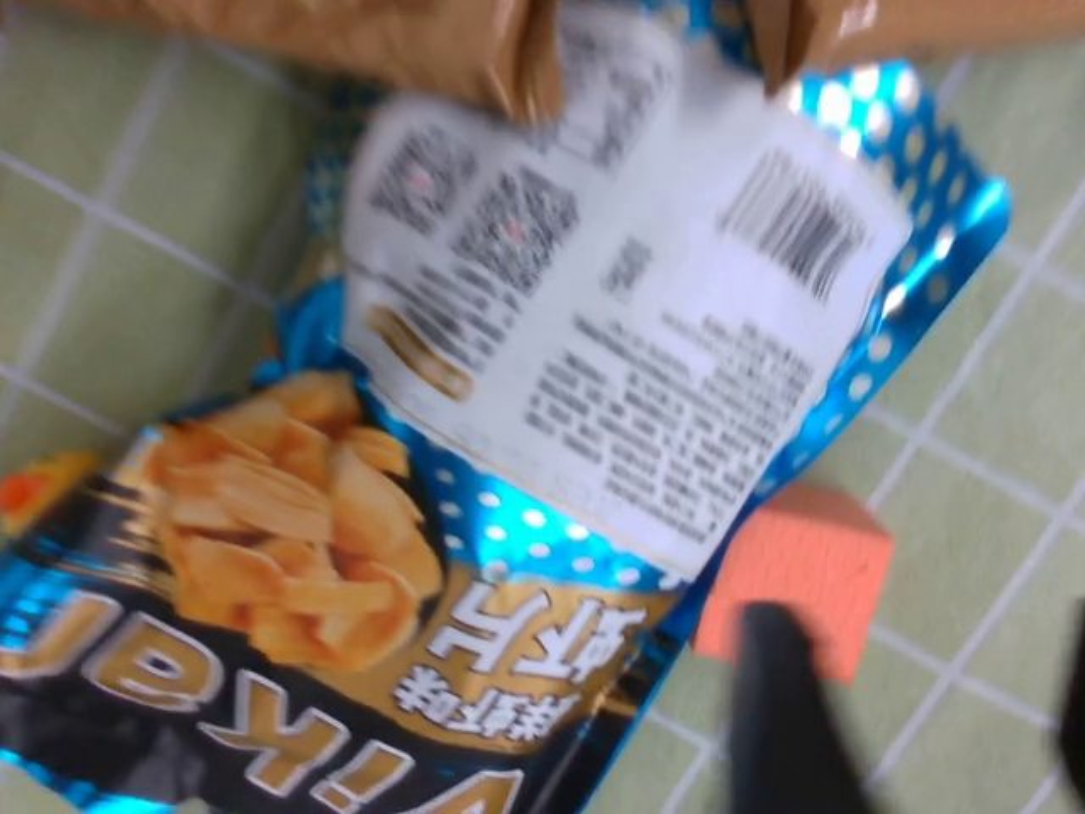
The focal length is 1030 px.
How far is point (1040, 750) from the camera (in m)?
0.254
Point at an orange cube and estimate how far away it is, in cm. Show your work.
Location: (799, 570)
Opposite edges: (724, 558), (876, 606)
Apparent span = sqrt((876 - 724)^2 + (606 - 558)^2) = 159 px
Real span ≈ 3.3 cm
Distance from the camera = focal length * real span / apparent span = 1030 * 3.3 / 159 = 21.4 cm
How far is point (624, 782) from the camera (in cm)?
26.6
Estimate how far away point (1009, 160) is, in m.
0.225
